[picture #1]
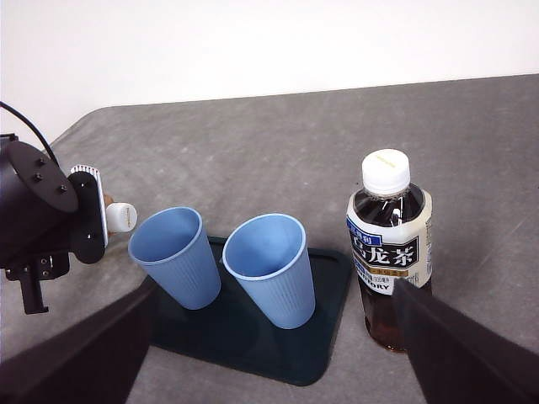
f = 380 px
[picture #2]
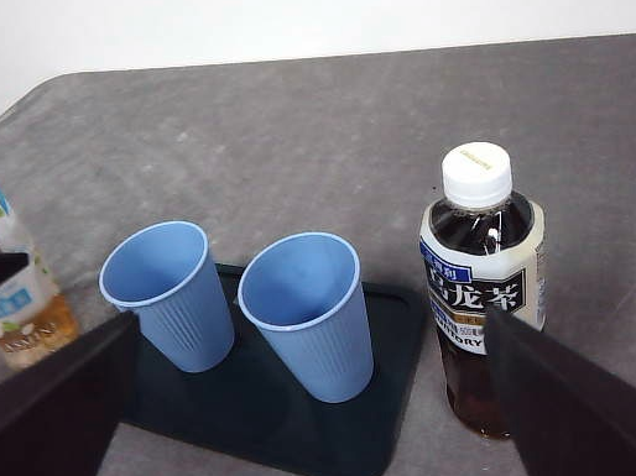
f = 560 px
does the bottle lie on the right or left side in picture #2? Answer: Right.
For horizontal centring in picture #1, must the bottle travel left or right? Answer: Left.
